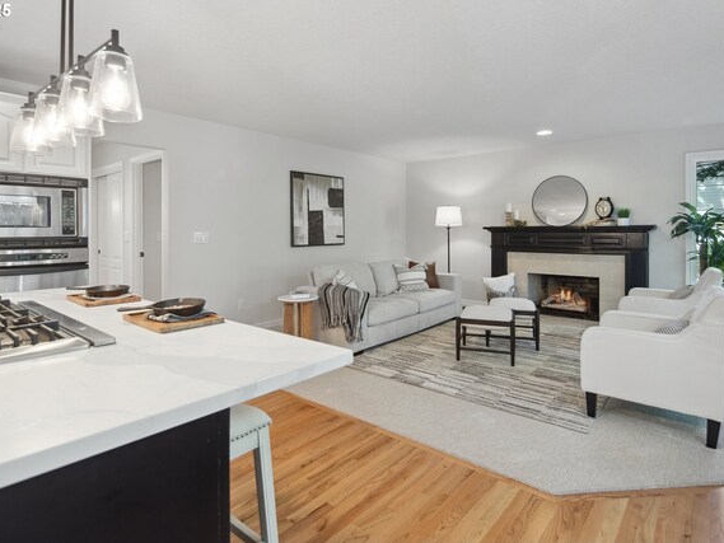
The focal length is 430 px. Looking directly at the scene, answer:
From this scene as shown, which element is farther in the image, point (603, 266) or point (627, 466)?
point (603, 266)

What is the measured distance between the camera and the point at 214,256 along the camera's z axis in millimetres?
4637

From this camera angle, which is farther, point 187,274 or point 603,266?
point 603,266

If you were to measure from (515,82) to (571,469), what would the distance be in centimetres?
278

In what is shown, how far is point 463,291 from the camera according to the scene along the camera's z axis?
22.0ft

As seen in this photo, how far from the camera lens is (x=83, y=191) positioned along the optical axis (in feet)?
10.5

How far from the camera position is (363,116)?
438 cm

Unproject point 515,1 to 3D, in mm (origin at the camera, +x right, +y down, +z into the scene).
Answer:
(803, -1409, 2254)

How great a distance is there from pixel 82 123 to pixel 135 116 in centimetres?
22

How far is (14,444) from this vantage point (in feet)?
2.10

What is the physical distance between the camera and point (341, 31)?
256 cm

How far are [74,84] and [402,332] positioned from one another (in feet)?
12.2

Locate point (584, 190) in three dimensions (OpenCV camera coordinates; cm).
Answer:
(290, -106, 562)

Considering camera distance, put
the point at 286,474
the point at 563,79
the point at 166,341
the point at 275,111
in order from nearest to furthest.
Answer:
the point at 166,341 → the point at 286,474 → the point at 563,79 → the point at 275,111

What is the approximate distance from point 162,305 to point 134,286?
4.19m

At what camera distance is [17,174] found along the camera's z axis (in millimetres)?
2919

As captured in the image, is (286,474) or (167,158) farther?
(167,158)

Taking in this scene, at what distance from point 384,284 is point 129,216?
3.27 m

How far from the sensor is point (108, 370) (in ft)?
3.25

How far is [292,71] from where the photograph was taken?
3179mm

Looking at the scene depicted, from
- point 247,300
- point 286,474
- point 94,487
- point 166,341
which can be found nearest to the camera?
point 94,487

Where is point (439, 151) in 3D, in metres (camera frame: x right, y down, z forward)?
(1.13, -1.75, 6.31)

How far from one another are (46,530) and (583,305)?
622 centimetres
